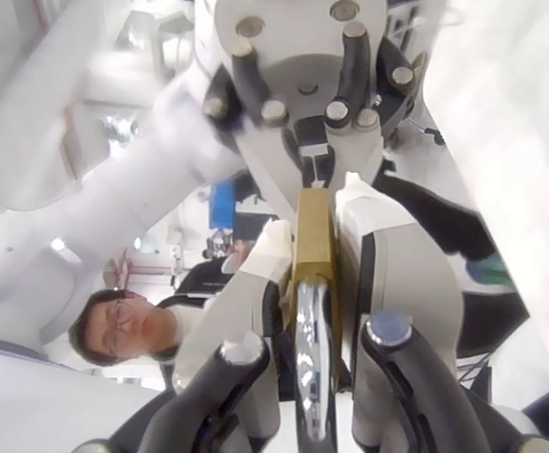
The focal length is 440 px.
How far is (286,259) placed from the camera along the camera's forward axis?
0.387ft

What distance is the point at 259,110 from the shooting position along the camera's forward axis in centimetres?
18.6

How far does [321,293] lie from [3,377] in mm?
332

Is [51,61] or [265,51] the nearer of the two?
[265,51]

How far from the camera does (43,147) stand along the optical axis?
4.626 m

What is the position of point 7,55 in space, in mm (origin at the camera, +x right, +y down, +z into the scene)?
(-2691, -1727, 4655)

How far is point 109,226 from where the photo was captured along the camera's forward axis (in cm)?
45.8

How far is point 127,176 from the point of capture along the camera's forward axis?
1.433 feet

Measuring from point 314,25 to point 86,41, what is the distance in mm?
5847

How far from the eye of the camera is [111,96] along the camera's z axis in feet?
17.656

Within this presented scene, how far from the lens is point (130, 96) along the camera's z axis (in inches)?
212.89

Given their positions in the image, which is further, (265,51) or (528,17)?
(528,17)

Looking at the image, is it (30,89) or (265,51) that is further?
(30,89)

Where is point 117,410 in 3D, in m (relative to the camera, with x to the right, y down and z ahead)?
(-0.122, 0.142, 0.349)

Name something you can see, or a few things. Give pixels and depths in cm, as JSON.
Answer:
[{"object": "brass lock", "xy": [313, 246], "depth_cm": 11.2}]

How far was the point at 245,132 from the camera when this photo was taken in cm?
19.4

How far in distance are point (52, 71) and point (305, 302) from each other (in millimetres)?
5674

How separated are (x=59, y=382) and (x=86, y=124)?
18.192 ft
